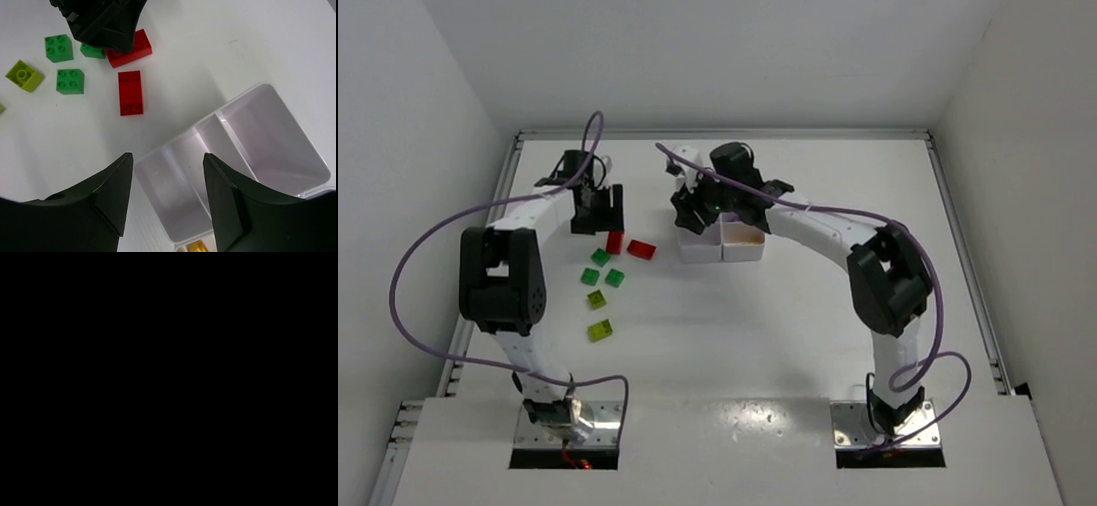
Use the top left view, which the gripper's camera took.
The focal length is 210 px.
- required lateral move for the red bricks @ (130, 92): left
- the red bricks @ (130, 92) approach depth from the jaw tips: 5.7in
